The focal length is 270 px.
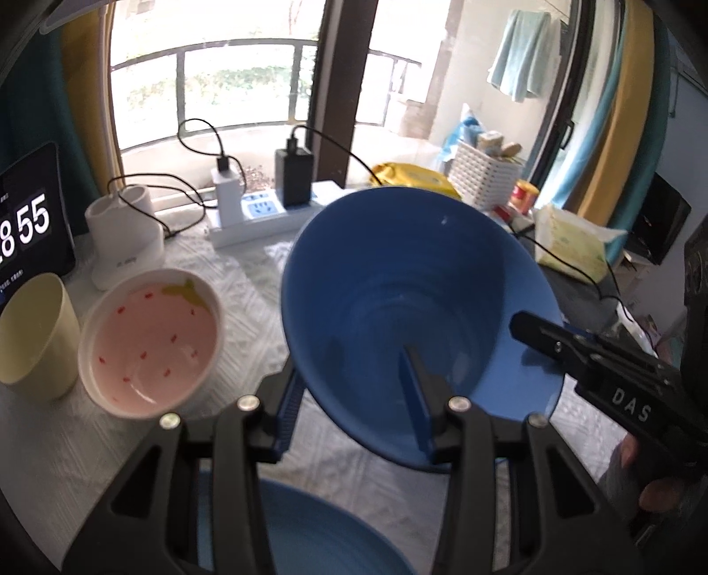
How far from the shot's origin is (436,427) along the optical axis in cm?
7.2

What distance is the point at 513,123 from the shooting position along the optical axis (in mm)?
1445

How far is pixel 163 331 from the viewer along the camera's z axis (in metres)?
0.18

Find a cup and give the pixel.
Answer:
(33,336)

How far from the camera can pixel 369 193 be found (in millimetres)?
167

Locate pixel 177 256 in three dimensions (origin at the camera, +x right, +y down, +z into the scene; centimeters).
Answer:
(-19.7, -3.4, 26.2)

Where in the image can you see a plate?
(319, 531)

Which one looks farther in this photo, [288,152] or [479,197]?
[479,197]

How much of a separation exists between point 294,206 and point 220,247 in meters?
0.10

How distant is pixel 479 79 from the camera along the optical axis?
5.199ft

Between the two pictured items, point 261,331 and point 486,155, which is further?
point 486,155

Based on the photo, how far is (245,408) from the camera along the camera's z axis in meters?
0.07

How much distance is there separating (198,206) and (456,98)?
227.2 centimetres

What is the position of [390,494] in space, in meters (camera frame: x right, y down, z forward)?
(0.026, 0.139, 0.140)

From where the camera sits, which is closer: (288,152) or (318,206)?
(288,152)

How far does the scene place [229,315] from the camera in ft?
0.73

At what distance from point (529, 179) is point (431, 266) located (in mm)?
931

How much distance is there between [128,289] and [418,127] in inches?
87.60

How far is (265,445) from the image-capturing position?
6.7 centimetres

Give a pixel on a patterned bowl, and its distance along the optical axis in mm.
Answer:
[151, 341], 176 mm
